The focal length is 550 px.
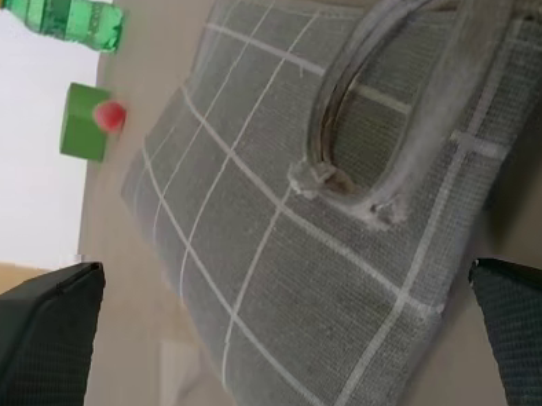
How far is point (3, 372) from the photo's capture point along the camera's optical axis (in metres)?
0.059

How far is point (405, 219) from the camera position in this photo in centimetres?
11.3

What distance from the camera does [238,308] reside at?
6.75 inches

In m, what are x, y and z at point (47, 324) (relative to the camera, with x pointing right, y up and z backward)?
(-0.030, -0.016, -0.070)

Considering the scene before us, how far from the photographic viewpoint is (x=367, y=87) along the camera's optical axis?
133 millimetres

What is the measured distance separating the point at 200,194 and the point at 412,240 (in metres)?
0.120

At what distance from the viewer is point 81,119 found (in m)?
0.652

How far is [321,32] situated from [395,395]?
4.28 inches

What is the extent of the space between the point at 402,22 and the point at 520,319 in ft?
0.234

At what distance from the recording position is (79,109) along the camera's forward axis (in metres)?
0.661

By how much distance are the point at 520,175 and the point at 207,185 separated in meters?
0.130

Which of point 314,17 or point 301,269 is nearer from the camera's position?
point 301,269

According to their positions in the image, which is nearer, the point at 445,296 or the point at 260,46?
the point at 445,296

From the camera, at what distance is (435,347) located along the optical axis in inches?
4.65

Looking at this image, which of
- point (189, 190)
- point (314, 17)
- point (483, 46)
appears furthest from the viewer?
point (189, 190)

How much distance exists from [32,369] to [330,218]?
0.088m

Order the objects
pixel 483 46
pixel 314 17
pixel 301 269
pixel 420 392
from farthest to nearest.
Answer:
pixel 314 17, pixel 301 269, pixel 420 392, pixel 483 46

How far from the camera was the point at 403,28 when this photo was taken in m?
0.124

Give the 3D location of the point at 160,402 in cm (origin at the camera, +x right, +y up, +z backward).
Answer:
(-6.0, -10.8, -28.5)

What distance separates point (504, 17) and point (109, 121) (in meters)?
0.511

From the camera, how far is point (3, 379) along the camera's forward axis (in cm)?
5.8

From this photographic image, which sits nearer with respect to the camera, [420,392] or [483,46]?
[483,46]

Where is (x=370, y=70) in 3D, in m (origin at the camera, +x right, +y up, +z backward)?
(0.023, 0.031, -0.133)
